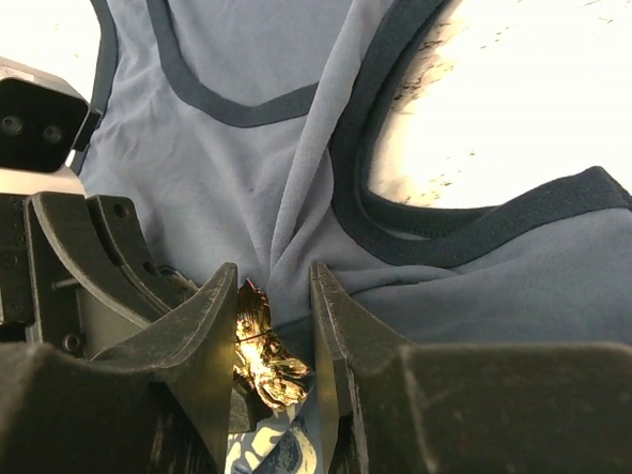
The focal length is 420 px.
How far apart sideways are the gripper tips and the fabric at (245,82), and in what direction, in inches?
left 0.8 inches
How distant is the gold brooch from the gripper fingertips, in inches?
1.3 inches
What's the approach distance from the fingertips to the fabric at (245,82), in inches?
5.1 inches
